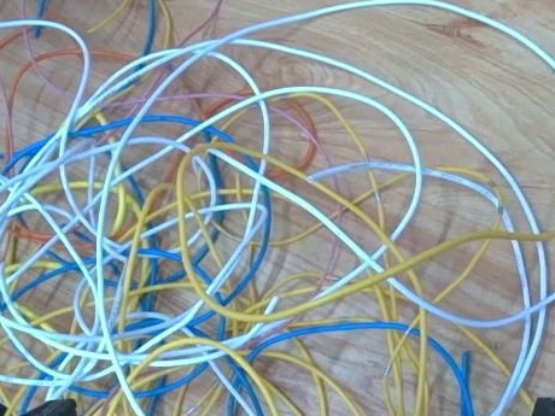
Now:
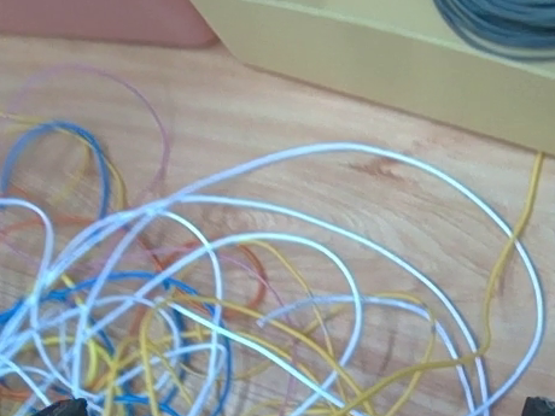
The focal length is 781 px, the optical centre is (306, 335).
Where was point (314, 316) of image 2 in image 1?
[368, 185]
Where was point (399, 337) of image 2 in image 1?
[457, 219]
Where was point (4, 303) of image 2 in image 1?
[31, 139]
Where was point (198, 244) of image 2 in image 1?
[247, 92]
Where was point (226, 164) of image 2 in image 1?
[288, 10]
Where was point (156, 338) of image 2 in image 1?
[191, 192]
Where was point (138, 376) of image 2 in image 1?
[167, 230]
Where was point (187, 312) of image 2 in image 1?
[229, 160]
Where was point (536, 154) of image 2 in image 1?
out of view
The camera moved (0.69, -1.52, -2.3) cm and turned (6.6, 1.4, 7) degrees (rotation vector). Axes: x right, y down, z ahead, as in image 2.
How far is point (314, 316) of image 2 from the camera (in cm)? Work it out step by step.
Same point in image 1: (368, 185)
Lens distortion: small
With the camera's turn undone = (368, 185) rotated by (-6.6, -1.4, -7) degrees = (335, 271)
Shift in y = 271 - 316 = -45 px
Pixels from centre = 271 - 335 = -64 px
Depth = (focal length * move down - pixels from centre * move ahead) / shift = (781 * (-1.52) - (-64) * (-2.3)) / (-45) = (-1187.12 - 147.2) / (-45) = -1334.32 / (-45) = 29.7 cm
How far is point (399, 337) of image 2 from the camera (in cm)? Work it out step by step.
Same point in image 1: (457, 219)
Lens distortion: small
With the camera's turn undone = (457, 219) rotated by (-6.6, -1.4, -7) degrees = (426, 294)
Shift in y = 294 - 337 = -43 px
Pixels from centre = 294 - 335 = -41 px
Depth = (focal length * move down - pixels from centre * move ahead) / shift = (781 * (-1.52) - (-41) * (-2.3)) / (-43) = (-1187.12 - 94.3) / (-43) = -1281.42 / (-43) = 29.8 cm
